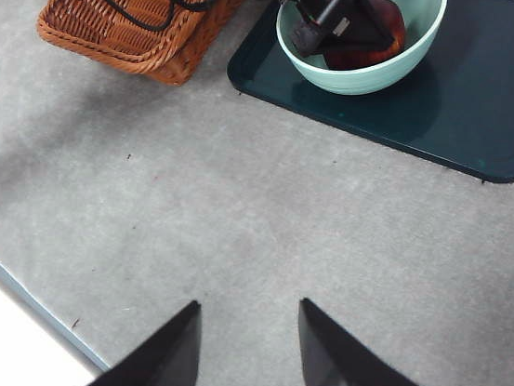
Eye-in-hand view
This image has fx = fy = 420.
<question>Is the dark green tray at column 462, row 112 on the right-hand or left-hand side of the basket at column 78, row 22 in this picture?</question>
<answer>Right</answer>
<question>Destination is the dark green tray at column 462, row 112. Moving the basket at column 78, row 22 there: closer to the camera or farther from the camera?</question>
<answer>Closer</answer>
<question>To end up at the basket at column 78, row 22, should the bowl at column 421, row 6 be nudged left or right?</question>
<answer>Left</answer>
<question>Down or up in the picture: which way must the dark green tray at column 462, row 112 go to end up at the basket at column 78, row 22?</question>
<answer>Up</answer>
